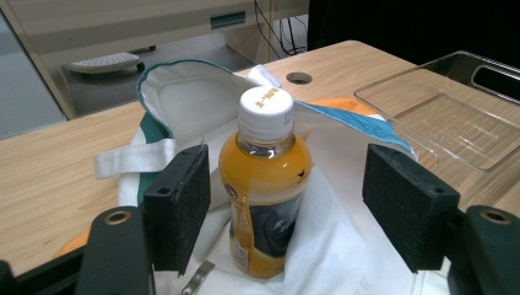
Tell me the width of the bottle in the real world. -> The physical width of the bottle comes out to 2.1 inches.
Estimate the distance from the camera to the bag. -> The range from the camera to the bag is 8.2 inches.
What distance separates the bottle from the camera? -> The range from the camera to the bottle is 5.9 inches.
